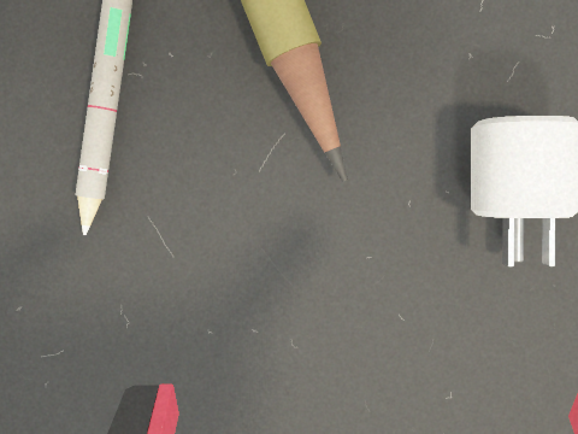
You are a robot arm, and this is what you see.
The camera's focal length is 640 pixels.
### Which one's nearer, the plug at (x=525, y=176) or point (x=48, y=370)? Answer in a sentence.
Out of the plug at (x=525, y=176) and point (x=48, y=370), closest to the camera is the plug at (x=525, y=176).

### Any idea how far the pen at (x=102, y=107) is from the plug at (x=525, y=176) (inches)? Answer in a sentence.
Measured point to point, the pen at (x=102, y=107) and the plug at (x=525, y=176) are 5.2 inches apart.

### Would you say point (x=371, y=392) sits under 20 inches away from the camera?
yes

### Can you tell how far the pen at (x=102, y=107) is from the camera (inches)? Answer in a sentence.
In camera coordinates, the pen at (x=102, y=107) has a depth of 8.3 inches.

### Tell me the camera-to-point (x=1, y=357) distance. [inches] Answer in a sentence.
Point (x=1, y=357) has a depth from the camera of 8.8 inches.

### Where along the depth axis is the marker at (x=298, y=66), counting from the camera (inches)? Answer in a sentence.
Relative to the camera, the marker at (x=298, y=66) sits at a depth of 7.9 inches.

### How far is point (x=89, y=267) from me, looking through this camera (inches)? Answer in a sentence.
The camera sees point (x=89, y=267) at a depth of 8.7 inches.

